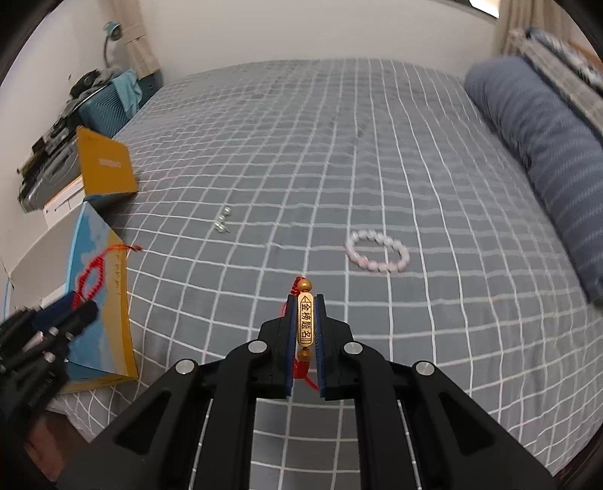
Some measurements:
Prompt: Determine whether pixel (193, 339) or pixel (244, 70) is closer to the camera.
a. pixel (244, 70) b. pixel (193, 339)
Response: b

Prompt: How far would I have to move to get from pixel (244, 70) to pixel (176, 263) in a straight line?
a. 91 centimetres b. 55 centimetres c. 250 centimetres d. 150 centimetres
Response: a

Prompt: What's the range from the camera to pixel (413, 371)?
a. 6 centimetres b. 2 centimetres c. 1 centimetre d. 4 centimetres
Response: a

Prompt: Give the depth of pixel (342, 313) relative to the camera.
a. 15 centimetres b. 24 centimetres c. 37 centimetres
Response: b

